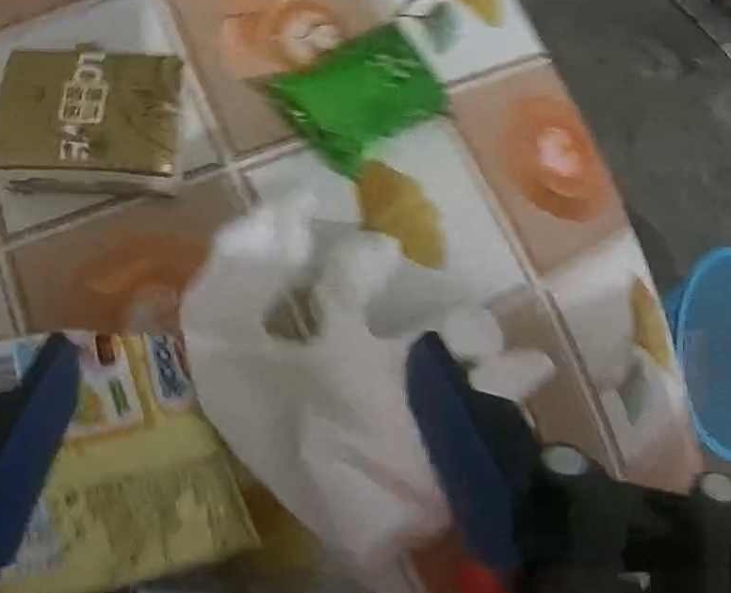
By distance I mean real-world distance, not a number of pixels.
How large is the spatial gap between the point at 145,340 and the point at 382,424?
0.080 metres

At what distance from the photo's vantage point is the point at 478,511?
8.4cm

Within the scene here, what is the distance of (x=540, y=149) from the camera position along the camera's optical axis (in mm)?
264

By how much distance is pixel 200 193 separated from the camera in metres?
0.218

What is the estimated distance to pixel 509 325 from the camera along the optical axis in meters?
0.238

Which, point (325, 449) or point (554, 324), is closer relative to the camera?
point (325, 449)

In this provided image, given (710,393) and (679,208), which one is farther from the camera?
(679,208)

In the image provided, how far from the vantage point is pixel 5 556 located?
0.066 metres

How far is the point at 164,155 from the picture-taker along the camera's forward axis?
19.2 centimetres

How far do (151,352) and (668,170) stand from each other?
0.977 metres

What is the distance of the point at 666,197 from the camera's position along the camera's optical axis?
89.1cm

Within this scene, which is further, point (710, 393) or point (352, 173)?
point (710, 393)

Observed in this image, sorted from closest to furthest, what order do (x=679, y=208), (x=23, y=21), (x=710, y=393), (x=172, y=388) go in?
(x=172, y=388)
(x=23, y=21)
(x=710, y=393)
(x=679, y=208)

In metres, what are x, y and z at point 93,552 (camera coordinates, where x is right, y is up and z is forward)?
(-0.076, -0.081, 0.150)

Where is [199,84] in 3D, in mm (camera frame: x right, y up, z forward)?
(-68, 89, 224)

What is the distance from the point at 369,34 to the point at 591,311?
0.523ft

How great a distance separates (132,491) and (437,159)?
0.179 m

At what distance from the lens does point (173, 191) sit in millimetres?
207

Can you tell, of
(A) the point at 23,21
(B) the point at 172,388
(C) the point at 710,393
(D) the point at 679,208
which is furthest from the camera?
(D) the point at 679,208

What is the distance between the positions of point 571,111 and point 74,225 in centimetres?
24.3

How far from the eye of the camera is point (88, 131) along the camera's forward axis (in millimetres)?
184

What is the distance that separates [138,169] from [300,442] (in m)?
0.110

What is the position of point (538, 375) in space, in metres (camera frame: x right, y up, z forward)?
(0.071, -0.033, 0.230)
